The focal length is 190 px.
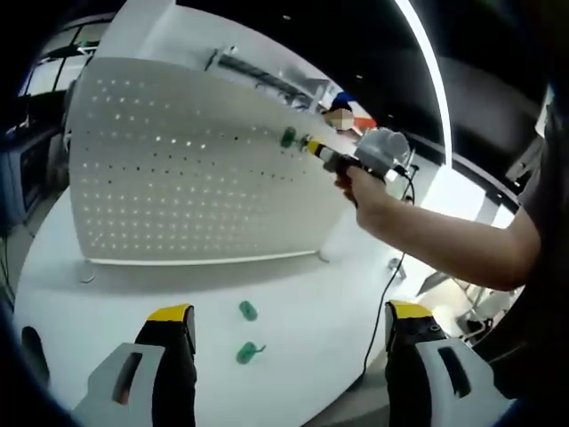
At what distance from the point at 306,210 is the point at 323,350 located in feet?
1.13

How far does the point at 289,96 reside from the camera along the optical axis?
266.3 cm

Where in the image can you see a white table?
(107,294)

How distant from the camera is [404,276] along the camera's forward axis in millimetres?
721

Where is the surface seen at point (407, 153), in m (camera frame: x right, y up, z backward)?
(0.180, 0.096, -0.231)

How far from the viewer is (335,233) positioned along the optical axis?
2.948 feet

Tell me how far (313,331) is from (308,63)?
11.780 feet

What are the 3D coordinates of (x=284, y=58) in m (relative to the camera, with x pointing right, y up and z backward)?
(-0.044, 2.531, -2.222)

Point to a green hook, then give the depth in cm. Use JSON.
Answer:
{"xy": [288, 138], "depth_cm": 34.9}

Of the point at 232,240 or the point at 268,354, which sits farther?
the point at 232,240

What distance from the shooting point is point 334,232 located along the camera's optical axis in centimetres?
90.4

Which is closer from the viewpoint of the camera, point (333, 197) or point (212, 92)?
point (212, 92)

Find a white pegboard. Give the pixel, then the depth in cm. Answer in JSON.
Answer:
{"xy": [196, 169], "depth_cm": 28.2}

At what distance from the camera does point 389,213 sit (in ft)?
0.74

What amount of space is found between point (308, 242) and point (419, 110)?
12.315 feet

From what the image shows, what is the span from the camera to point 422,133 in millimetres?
3284

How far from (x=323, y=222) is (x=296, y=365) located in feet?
1.36

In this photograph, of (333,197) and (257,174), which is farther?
(333,197)

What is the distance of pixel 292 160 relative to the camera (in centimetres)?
38.5

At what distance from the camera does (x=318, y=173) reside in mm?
451
